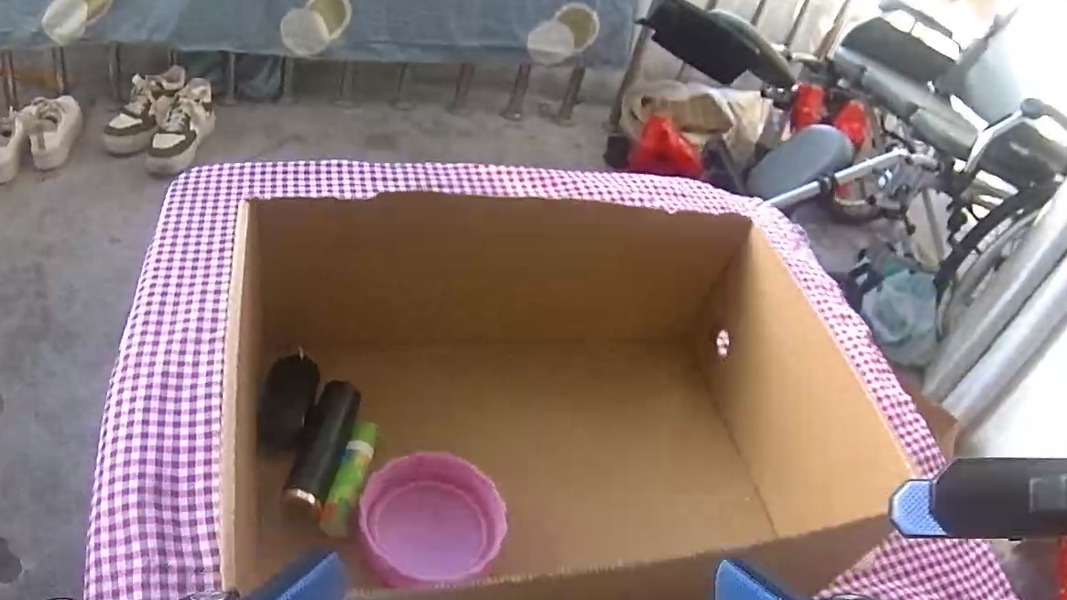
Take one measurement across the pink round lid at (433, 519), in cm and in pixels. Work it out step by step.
Physical span ≈ 7.0 cm
Edge pixels: (357, 519), (506, 519)
Span in the image = 506 − 357 = 149 px
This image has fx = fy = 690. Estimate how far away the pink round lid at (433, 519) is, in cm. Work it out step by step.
Depth = focal length × physical span ÷ span in the image = 690 × 7.0 ÷ 149 = 32.4 cm
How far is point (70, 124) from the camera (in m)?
1.142
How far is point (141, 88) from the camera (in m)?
1.197
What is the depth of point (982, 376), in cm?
113.5
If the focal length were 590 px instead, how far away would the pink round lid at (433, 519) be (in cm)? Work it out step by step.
Depth = focal length × physical span ÷ span in the image = 590 × 7.0 ÷ 149 = 27.7 cm
